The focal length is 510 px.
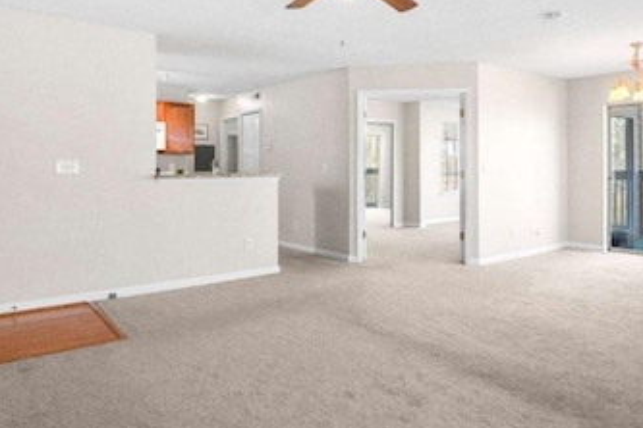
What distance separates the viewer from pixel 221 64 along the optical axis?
6.29m

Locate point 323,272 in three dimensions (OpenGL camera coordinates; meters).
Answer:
(0.03, -0.64, -5.86)

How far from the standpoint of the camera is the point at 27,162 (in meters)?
4.26

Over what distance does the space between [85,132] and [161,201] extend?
91cm

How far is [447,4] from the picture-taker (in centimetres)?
391

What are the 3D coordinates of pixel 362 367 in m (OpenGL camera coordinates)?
(0.24, -0.88, -3.08)

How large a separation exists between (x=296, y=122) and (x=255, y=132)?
4.31 feet

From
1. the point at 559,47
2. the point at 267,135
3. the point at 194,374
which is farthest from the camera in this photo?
the point at 267,135

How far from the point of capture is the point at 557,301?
14.8ft

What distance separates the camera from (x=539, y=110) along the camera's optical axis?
694 centimetres

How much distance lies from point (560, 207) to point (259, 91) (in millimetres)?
4937

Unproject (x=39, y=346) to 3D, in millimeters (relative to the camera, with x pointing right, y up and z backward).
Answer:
(-1853, -856, -3533)

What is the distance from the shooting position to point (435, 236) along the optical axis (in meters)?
8.63

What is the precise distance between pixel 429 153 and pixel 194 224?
19.3ft

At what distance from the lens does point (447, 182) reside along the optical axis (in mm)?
10321

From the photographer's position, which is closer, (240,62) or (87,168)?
(87,168)

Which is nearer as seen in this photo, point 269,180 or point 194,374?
point 194,374

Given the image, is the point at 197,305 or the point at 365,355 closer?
the point at 365,355

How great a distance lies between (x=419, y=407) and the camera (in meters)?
2.57

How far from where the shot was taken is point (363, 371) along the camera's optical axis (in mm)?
3024

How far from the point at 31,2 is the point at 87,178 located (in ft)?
4.81

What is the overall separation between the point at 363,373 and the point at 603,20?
142 inches

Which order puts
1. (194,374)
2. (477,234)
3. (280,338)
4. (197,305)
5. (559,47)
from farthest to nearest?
(477,234) → (559,47) → (197,305) → (280,338) → (194,374)
